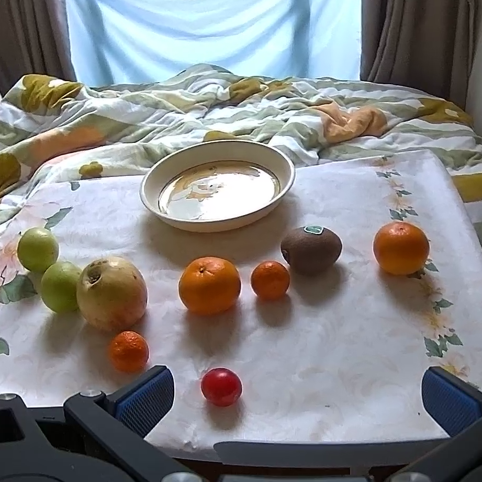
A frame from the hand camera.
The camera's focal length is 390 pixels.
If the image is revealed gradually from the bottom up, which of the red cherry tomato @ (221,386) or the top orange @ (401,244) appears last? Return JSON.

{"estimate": "the top orange"}

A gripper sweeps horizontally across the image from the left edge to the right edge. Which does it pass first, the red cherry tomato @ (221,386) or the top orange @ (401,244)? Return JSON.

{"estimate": "the red cherry tomato"}

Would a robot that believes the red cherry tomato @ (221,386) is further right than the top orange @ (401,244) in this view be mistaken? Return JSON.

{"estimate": "yes"}

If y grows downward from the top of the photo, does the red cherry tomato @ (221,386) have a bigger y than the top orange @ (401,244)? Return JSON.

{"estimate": "yes"}

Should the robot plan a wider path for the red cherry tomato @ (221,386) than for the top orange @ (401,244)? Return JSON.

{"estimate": "no"}

